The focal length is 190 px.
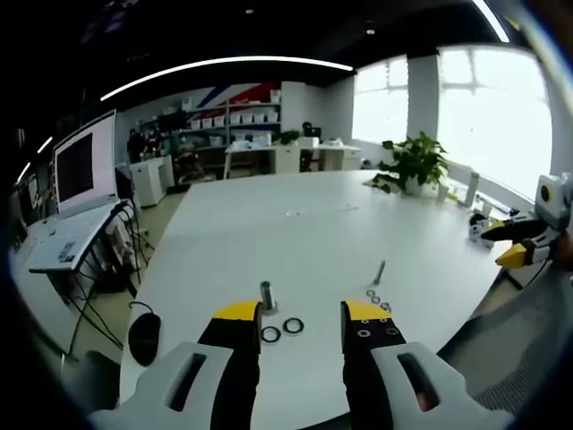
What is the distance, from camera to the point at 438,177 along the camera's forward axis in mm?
787

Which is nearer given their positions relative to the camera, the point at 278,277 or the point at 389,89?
the point at 278,277

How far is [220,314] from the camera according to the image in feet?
0.274

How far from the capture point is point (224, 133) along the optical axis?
175.78 inches

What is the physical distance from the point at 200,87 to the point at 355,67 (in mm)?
4091

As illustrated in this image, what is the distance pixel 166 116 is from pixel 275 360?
4.287 meters

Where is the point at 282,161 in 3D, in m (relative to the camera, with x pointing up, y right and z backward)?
(0.923, -0.248, -2.911)

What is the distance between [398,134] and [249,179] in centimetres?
282.8

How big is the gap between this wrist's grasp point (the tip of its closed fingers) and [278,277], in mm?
284

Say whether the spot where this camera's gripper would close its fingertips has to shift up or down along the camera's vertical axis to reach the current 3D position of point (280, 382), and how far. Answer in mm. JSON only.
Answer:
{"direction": "down", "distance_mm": 179}

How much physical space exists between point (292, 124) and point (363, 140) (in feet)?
7.189

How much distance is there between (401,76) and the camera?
2.177 m

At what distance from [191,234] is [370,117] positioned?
3.857 meters

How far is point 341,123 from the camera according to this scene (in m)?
4.164

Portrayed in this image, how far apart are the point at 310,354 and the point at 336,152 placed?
11.391 feet

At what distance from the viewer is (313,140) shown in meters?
2.937

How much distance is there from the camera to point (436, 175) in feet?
2.563

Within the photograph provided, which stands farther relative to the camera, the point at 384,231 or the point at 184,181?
the point at 184,181

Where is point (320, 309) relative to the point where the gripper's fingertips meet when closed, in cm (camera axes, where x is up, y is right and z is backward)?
(-11.4, 4.3, -19.5)

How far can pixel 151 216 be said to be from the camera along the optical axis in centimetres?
232.5

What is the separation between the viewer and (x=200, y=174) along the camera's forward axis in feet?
12.613

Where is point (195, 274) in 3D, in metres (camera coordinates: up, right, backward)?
(-0.127, -0.238, -0.382)

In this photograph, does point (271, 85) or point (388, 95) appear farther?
point (271, 85)

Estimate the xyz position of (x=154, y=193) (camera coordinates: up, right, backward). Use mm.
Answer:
(447, -2477, -2564)

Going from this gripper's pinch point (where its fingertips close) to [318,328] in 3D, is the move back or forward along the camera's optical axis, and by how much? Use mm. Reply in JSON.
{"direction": "forward", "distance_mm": 158}

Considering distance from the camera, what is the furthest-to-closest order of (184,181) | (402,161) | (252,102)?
1. (252,102)
2. (184,181)
3. (402,161)

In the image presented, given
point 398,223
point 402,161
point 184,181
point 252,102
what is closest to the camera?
point 398,223
